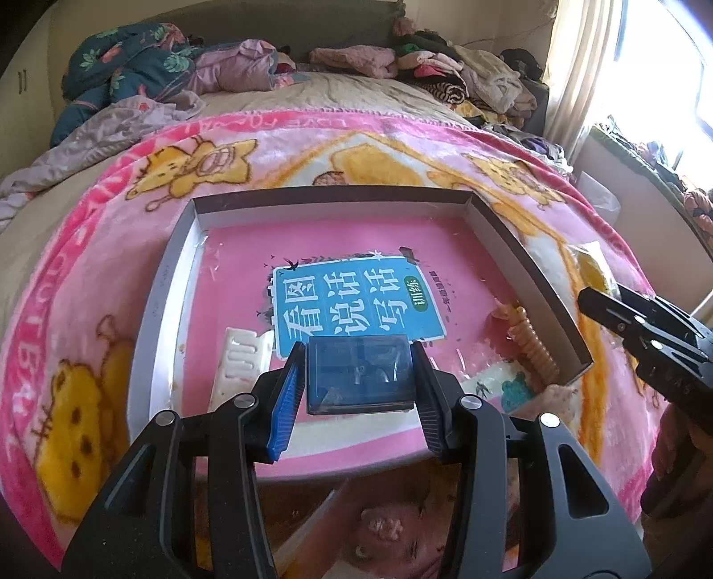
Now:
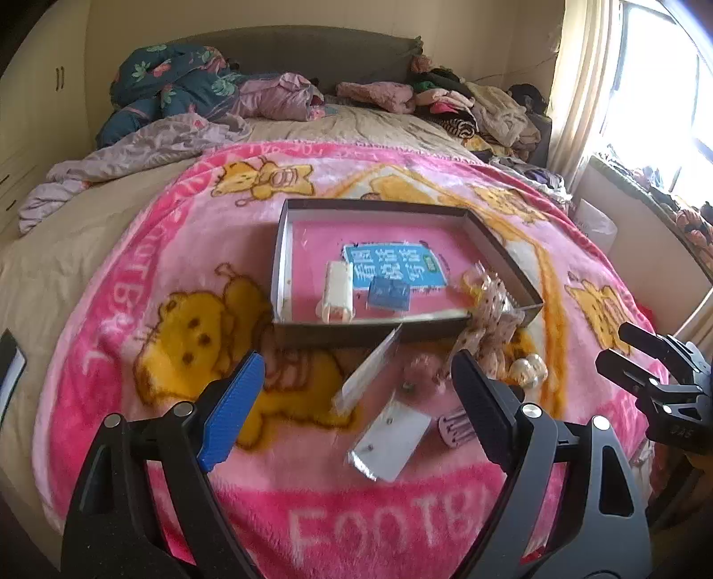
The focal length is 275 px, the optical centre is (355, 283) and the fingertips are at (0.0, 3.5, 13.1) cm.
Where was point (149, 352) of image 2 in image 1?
[43, 456]
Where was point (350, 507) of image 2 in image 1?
out of view
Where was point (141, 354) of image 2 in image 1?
[36, 458]
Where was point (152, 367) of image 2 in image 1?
[46, 480]
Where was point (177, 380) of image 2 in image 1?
[71, 501]
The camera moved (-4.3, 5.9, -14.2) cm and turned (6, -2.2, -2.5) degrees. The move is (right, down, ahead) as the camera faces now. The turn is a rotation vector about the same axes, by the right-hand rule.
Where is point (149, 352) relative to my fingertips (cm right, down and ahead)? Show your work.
In image 1: (43, 456)
Lens distortion: too large to triangulate
Depth ≈ 19.4 cm
Right of the camera ≈ -18.8 cm
Down from the camera ≈ 6.3 cm
Offset = (right, down, depth) - fingertips = (-18.8, 6.3, 19.4) - (0.0, 3.5, 13.1) = (-18.8, 2.8, 6.3) cm
Between the fingers? no
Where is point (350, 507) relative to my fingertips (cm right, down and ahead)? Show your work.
In image 1: out of view, so can't triangulate
Depth ≈ 15.3 cm
Right of the camera ≈ -0.4 cm
Down from the camera ≈ 16.6 cm
Offset = (right, down, depth) - fingertips = (-0.4, 16.6, 15.3) - (0.0, 3.5, 13.1) = (-0.4, 13.1, 2.2) cm
Between the fingers? no
